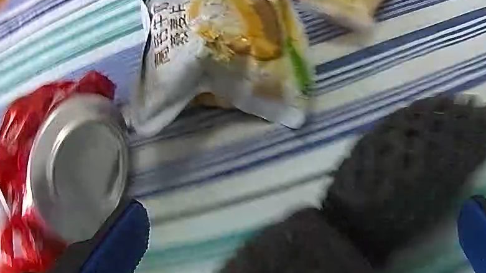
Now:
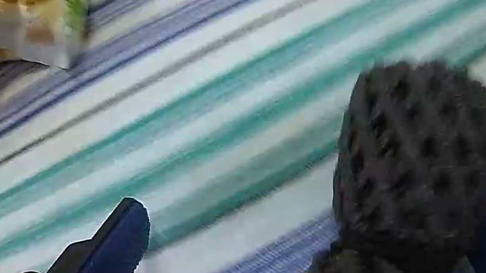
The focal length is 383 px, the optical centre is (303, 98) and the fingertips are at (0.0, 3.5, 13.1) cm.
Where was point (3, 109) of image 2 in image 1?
[211, 154]
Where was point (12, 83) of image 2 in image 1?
[218, 130]
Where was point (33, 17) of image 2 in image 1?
[264, 73]
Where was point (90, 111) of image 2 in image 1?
[320, 174]
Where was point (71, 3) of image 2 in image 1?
[295, 63]
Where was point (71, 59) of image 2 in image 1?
[303, 120]
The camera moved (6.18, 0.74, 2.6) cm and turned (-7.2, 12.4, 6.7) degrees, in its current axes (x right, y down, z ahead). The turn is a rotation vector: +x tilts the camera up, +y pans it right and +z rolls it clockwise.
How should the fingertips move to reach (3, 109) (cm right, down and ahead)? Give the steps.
In image 1: (211, 154)
Lens distortion: too large to triangulate
Estimated depth ≈ 13.9 cm
Right of the camera ≈ -14.1 cm
Down from the camera ≈ 0.5 cm
Offset = (right, down, depth) - fingertips = (-14.1, 0.5, 13.9) - (0.0, 3.5, 13.1) = (-14.1, -3.0, 0.8) cm
Between the fingers? no
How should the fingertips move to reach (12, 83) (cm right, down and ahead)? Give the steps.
In image 1: (218, 130)
Lens distortion: too large to triangulate
Estimated depth ≈ 14.5 cm
Right of the camera ≈ -14.0 cm
Down from the camera ≈ -0.7 cm
Offset = (right, down, depth) - fingertips = (-14.0, -0.7, 14.5) - (0.0, 3.5, 13.1) = (-14.0, -4.2, 1.4) cm
Between the fingers? no
